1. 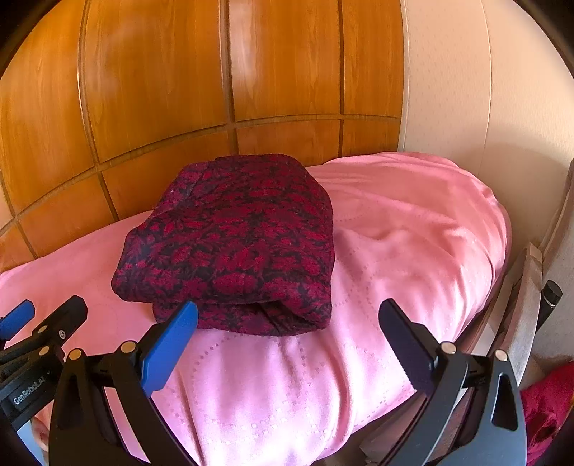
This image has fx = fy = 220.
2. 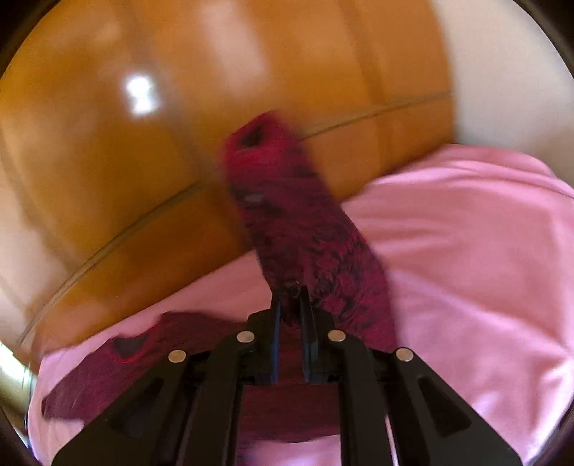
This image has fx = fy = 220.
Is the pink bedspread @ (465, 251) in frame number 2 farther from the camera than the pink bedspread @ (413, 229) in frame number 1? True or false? false
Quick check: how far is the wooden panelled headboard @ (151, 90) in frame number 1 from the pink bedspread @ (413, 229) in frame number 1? around 62.4 centimetres
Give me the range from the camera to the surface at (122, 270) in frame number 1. around 14.1 centimetres
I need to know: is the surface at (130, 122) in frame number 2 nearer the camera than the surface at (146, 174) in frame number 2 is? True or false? true
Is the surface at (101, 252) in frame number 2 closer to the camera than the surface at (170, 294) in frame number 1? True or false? false
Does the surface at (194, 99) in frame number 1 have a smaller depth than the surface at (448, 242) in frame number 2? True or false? false
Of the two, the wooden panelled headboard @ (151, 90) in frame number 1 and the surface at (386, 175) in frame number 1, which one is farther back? the surface at (386, 175) in frame number 1
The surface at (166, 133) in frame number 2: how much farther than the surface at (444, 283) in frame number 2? around 6.9 centimetres
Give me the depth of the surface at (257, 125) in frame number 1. around 54.4 centimetres
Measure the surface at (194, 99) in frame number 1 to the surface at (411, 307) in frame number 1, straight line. around 59.3 centimetres
